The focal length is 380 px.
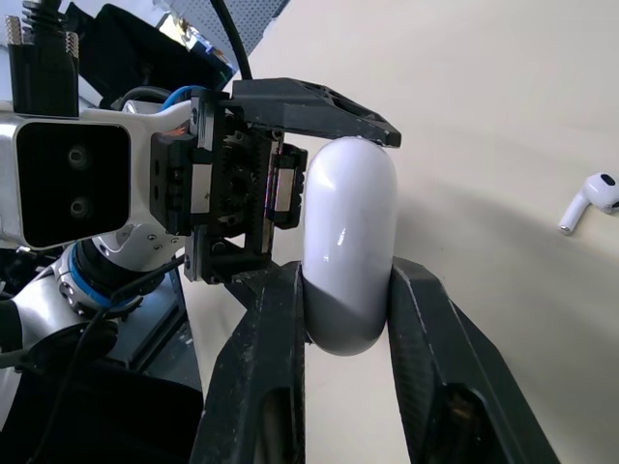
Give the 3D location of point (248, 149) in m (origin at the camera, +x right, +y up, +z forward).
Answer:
(-0.026, 0.034, 0.155)

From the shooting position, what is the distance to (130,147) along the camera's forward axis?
0.466 ft

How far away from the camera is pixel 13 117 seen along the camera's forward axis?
0.12m

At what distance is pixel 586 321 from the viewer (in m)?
0.15

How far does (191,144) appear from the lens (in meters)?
0.14

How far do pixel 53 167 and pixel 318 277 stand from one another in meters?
0.10

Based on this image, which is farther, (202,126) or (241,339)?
(202,126)

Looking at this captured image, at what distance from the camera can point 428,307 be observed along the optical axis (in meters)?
0.07

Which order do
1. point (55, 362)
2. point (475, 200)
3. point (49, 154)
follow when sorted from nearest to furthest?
point (49, 154), point (475, 200), point (55, 362)

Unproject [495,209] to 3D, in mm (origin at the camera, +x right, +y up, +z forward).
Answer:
(100, 13, 204)

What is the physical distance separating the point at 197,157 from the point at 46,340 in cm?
23.0

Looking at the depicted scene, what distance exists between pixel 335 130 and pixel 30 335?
0.30 meters

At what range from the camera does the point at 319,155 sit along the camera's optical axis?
0.09m

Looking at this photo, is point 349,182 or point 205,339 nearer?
point 349,182

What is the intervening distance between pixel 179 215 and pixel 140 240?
11.6 centimetres

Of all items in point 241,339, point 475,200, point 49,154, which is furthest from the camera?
point 475,200

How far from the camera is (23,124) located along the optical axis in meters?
0.11

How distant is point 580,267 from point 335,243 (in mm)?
142

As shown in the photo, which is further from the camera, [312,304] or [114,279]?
[114,279]

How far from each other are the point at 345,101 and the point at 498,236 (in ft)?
0.42

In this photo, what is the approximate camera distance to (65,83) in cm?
13.4

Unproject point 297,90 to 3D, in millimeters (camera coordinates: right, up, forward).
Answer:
(-4, 46, 121)

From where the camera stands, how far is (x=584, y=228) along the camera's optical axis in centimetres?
16.8
